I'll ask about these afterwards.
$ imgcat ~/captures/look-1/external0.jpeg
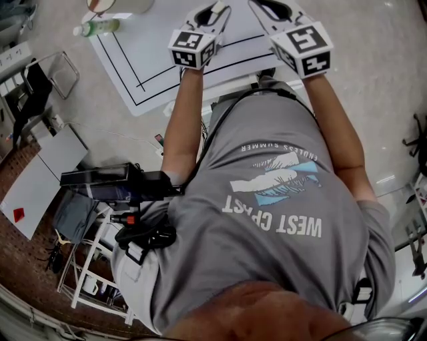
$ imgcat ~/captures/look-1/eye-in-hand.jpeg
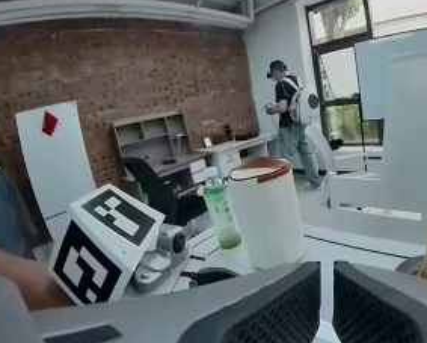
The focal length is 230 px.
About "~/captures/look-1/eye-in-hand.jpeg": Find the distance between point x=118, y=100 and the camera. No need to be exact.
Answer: 9ft
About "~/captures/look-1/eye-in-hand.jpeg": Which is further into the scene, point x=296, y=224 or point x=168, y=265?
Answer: point x=296, y=224
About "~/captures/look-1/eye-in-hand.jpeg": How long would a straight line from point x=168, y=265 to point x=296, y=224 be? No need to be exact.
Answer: 1ft
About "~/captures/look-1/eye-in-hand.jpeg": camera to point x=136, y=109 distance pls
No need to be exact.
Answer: 10ft
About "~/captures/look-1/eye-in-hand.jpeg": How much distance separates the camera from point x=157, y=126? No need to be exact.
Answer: 10ft
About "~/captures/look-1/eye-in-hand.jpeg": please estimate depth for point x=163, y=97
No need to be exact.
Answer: 10ft
